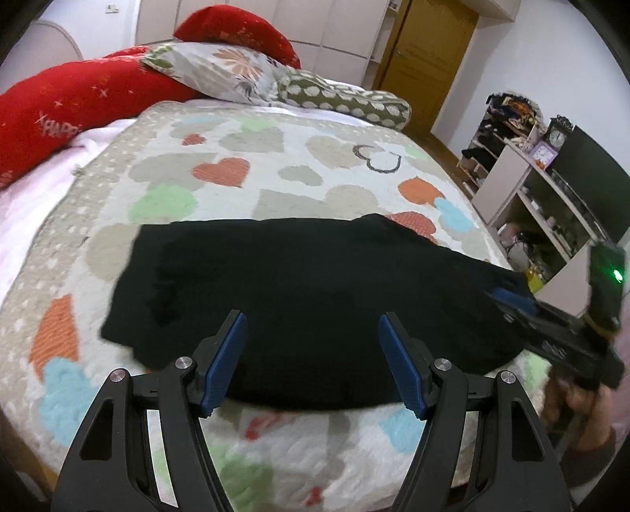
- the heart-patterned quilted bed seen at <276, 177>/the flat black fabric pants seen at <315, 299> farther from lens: The heart-patterned quilted bed.
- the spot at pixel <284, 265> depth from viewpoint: 22cm.
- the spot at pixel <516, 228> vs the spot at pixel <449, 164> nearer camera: The spot at pixel <516, 228>.
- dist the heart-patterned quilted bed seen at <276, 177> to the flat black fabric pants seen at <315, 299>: 22cm.
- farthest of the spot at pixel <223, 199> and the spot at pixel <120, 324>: The spot at pixel <223, 199>.
